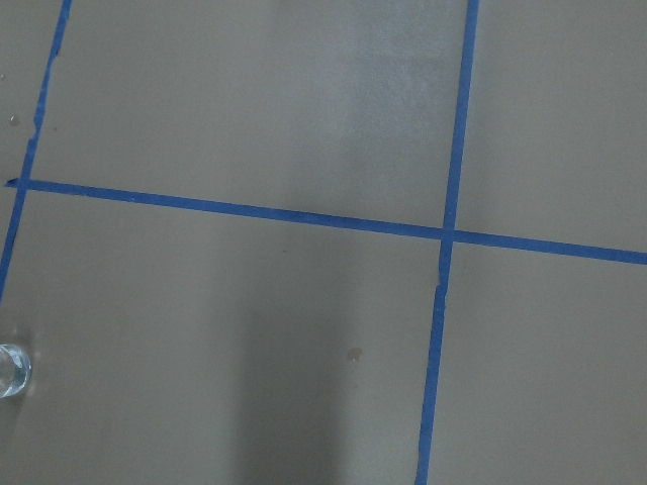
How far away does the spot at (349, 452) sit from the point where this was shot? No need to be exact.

15 inches

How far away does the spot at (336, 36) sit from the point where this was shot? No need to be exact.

17 inches

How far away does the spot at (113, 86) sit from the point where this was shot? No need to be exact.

18 inches

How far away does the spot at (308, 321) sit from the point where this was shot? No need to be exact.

16 inches

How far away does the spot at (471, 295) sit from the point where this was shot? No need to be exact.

16 inches

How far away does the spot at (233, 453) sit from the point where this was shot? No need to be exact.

16 inches

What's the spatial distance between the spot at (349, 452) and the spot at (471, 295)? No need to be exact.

7 inches

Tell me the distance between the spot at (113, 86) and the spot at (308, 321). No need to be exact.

12 inches

